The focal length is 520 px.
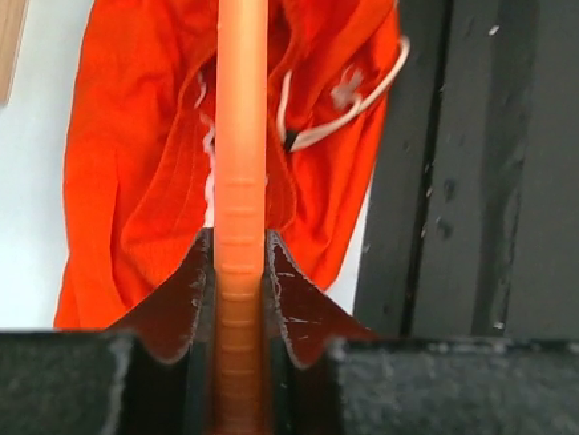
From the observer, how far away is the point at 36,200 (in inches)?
17.61

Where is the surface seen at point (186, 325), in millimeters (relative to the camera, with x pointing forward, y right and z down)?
(82, -16, 17)

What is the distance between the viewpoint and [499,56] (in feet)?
1.264

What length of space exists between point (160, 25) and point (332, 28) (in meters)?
0.136

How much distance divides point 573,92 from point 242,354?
0.355 metres

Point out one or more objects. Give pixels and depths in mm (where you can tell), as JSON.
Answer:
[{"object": "shorts", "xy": [137, 125], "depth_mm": 383}, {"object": "hanger", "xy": [243, 59]}, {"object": "black rail", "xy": [482, 125], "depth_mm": 383}]

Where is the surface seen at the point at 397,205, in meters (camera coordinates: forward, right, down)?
(0.402, 0.081, -0.010)

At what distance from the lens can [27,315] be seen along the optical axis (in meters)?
0.436

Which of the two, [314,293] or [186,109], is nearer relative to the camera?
[314,293]

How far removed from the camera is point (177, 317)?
0.086m

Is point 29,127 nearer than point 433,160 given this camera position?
No

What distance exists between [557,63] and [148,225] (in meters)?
0.313

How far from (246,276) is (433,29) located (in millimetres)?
361

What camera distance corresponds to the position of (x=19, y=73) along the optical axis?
1.534ft

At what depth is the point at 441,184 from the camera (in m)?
0.385

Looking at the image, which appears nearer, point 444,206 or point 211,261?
point 211,261

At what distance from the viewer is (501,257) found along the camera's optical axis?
1.215 ft

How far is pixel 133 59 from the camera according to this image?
385mm
